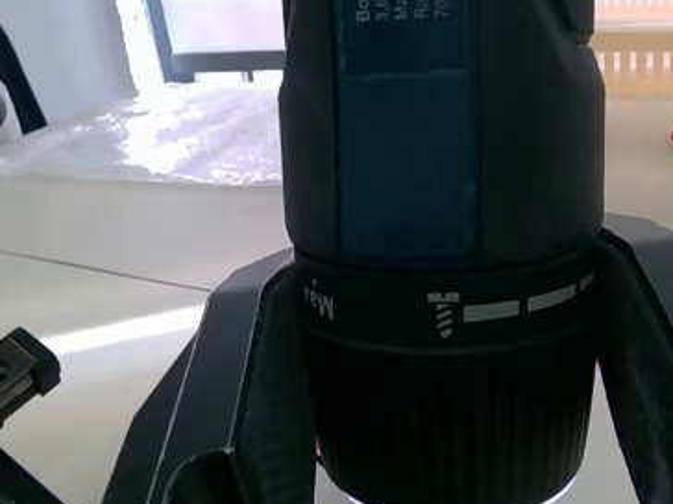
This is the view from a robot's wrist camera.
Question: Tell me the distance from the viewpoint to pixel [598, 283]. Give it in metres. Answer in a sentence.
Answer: In this image, the depth of pixel [598, 283] is roughly 0.084 metres.

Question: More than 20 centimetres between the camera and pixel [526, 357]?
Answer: No

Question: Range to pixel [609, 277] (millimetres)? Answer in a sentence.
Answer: The distance between the lens and pixel [609, 277] is 82 millimetres.

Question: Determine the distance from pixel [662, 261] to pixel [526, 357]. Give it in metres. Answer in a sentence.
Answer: The Euclidean distance from pixel [662, 261] to pixel [526, 357] measures 0.018 metres.

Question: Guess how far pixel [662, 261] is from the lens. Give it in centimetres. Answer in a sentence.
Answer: The camera sees pixel [662, 261] at a depth of 7.7 centimetres.

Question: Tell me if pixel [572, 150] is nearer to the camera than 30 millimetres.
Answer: No

